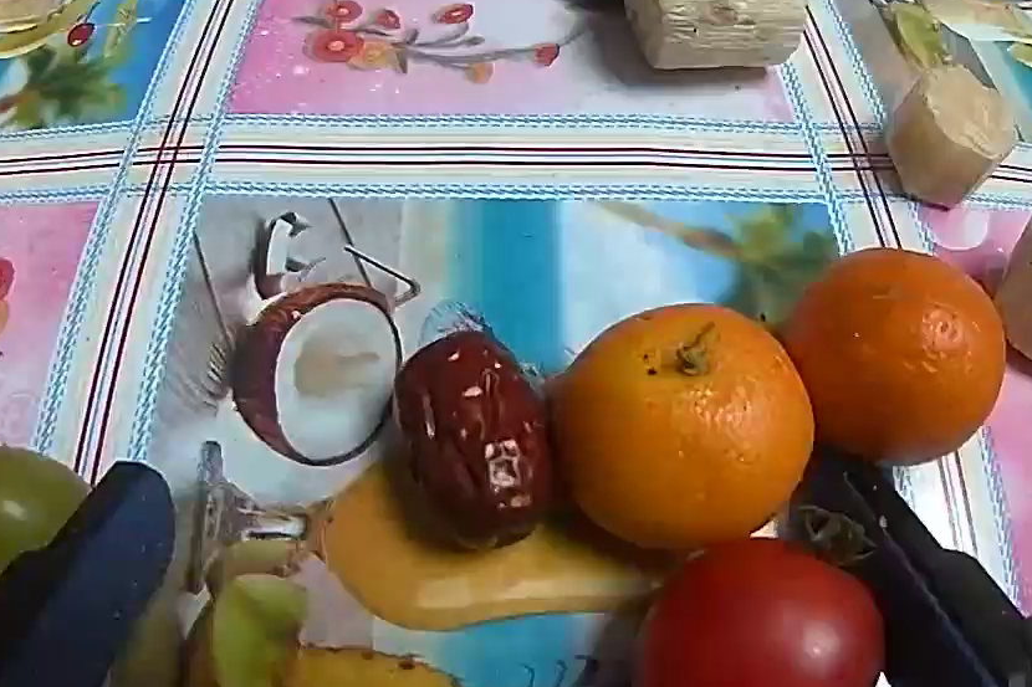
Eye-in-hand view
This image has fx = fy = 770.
If the red date is handed over to where the red tomato at (757, 657) sits, which way does it travel in the image, right or left?
right
If a robot asked for the leftmost of the red tomato at (757, 657) and the red date picked the red tomato at (757, 657), did it make a mistake?
yes
